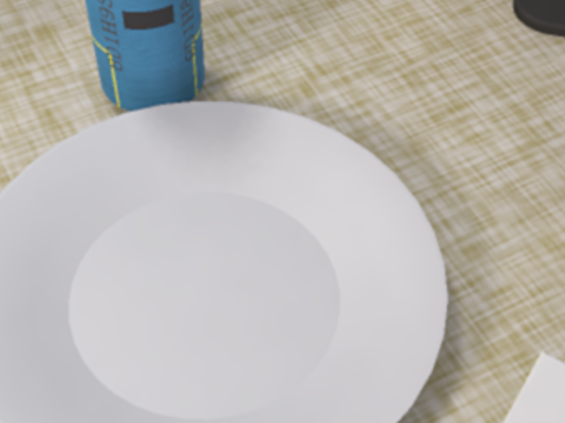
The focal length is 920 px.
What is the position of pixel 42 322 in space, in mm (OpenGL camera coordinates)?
(-125, -58, -477)

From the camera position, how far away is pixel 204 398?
17.95 inches

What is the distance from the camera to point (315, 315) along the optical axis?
0.488 metres

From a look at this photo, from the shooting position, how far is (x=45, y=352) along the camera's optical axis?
465 mm

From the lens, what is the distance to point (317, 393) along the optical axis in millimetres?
455

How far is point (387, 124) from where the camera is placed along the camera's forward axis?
0.582 m

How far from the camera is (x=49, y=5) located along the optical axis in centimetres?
64.6

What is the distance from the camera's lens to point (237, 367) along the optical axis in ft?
1.534

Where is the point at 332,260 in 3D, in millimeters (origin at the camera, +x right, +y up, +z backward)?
(28, -27, -511)

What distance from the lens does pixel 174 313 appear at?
1.597 ft

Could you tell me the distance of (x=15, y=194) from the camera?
0.512 meters
